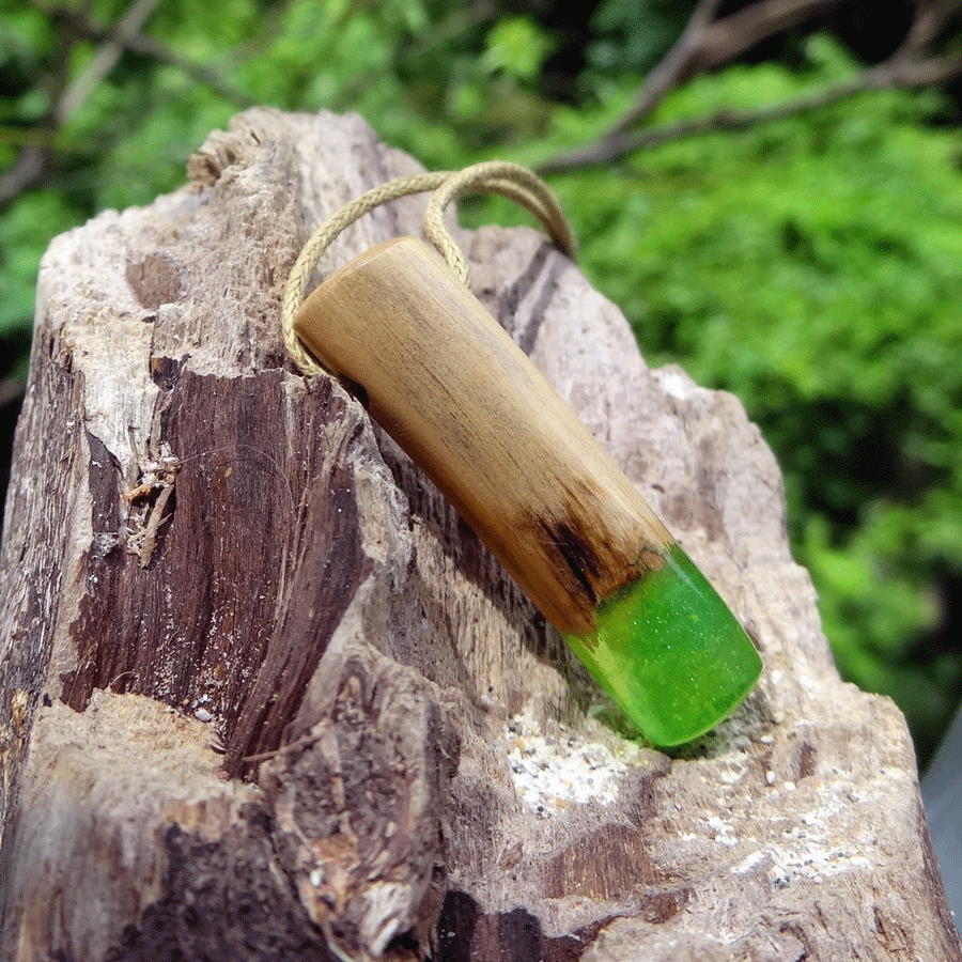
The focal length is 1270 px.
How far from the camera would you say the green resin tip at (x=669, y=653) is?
10.7 centimeters
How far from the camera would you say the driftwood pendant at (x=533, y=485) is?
10.7 centimeters
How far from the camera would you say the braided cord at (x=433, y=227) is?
12.0 centimeters
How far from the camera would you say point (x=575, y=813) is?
10.3 centimeters
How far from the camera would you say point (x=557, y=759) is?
10.8 centimeters
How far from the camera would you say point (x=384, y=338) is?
10.7 centimeters
